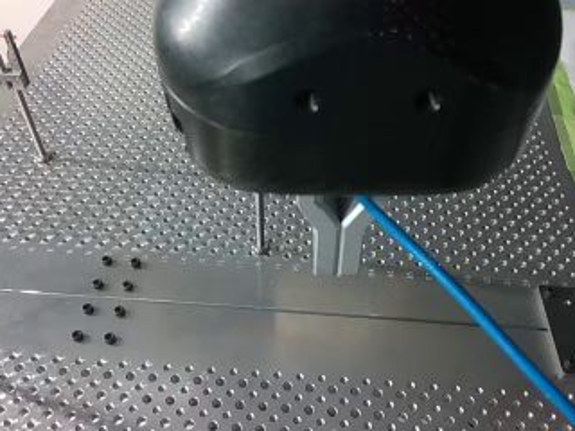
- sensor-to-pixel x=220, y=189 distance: 656 millimeters.
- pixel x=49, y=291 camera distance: 548 millimeters.
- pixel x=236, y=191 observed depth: 653 millimeters.
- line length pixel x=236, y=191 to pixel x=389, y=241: 190 millimeters.
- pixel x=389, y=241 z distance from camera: 605 millimeters.
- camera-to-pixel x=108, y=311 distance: 534 millimeters.
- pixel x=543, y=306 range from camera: 542 millimeters.
